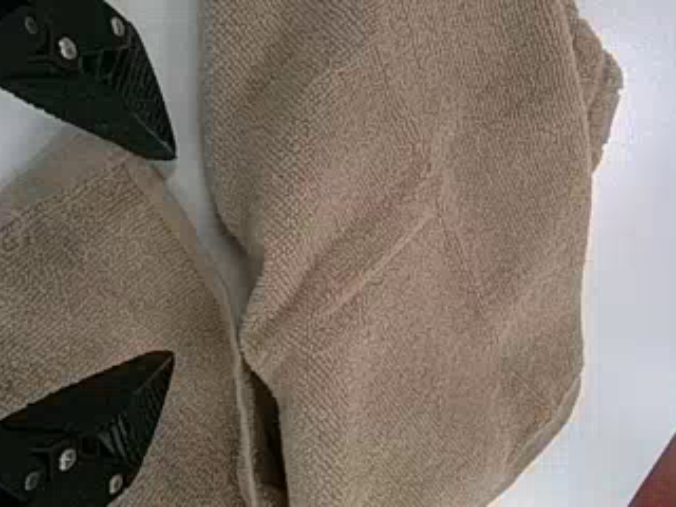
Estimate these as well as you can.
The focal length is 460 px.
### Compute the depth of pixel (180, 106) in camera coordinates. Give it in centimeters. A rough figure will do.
19

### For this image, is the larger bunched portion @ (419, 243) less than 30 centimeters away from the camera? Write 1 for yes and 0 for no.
1

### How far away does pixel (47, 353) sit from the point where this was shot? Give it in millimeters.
176

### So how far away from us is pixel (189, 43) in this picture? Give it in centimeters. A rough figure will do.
19

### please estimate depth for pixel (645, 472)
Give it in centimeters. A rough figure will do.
38

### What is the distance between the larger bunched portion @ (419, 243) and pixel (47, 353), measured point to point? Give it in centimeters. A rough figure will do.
16

